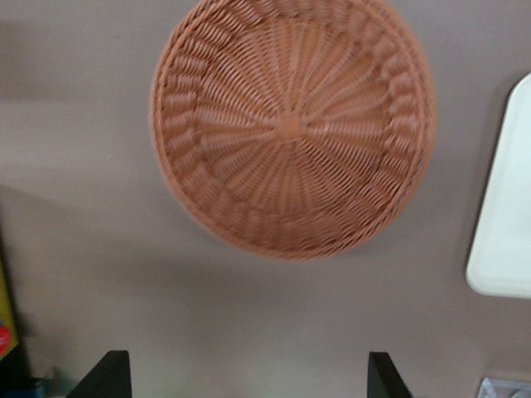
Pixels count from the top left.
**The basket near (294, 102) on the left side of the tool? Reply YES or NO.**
NO

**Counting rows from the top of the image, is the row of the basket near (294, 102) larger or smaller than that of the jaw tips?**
smaller

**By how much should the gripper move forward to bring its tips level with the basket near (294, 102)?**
~30.8 cm

